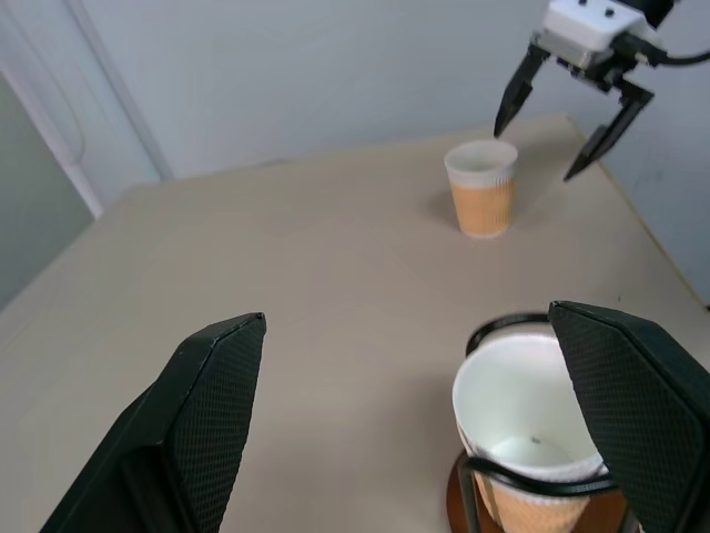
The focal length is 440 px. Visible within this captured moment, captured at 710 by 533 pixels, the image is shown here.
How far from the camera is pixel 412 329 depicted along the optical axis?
0.370 m

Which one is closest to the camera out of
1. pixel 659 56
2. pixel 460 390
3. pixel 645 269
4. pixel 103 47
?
pixel 460 390

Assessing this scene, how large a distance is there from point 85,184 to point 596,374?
1.066 metres

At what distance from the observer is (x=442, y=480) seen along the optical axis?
270 mm

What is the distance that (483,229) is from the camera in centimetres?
43.8

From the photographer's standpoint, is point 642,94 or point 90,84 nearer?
point 642,94

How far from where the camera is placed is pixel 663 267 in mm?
367

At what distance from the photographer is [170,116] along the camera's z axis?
827 mm

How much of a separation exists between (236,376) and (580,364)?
0.071 m

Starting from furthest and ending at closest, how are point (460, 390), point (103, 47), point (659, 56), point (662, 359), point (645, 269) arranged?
point (103, 47) → point (645, 269) → point (659, 56) → point (460, 390) → point (662, 359)

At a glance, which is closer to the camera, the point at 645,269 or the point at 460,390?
the point at 460,390

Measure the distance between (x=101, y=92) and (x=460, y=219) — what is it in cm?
74.3

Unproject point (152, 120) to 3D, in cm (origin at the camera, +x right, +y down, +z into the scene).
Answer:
(-39.3, -28.5, 83.5)

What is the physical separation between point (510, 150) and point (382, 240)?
0.156 metres

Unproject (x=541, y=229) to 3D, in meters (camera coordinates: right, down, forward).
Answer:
(0.184, -0.038, 0.432)

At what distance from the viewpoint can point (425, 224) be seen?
1.557 feet

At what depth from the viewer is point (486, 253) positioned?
1.383ft

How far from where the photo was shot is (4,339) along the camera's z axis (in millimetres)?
516

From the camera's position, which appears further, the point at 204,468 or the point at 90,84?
the point at 90,84

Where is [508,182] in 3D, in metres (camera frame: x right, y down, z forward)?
(0.143, -0.080, 0.410)

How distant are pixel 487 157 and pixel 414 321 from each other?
0.616ft

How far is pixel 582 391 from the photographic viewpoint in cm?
9.0

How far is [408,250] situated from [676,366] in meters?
0.384
